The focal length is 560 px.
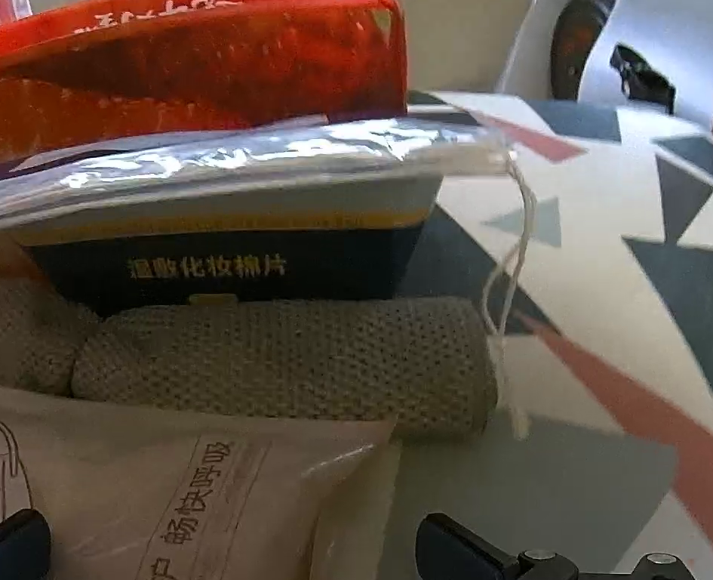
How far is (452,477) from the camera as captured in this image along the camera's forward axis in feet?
0.59

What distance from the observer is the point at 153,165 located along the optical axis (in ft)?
0.39

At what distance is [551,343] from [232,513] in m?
0.15

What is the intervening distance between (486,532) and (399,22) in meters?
0.18

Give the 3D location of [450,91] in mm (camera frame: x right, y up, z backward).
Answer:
(104, 207, -559)

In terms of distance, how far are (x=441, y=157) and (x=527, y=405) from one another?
122mm

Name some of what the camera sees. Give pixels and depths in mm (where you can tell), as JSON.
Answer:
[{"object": "red strawberry-print box", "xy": [124, 78], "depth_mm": 202}, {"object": "clear drawstring bag", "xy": [237, 235]}, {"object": "rolled grey-green knit cloth", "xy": [259, 356], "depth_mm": 187}]

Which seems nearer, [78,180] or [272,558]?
[78,180]

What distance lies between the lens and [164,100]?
0.21 metres

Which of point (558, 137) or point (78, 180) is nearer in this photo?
point (78, 180)

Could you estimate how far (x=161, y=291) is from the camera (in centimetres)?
20.7

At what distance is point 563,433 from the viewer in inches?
7.65

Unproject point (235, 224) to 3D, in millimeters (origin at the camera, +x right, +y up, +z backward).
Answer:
(-40, 22, -187)

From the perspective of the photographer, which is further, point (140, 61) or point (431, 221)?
point (431, 221)

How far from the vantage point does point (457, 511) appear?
0.554ft

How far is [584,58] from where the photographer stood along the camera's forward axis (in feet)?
4.43

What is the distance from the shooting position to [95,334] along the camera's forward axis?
0.20 m

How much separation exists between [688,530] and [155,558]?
176 millimetres
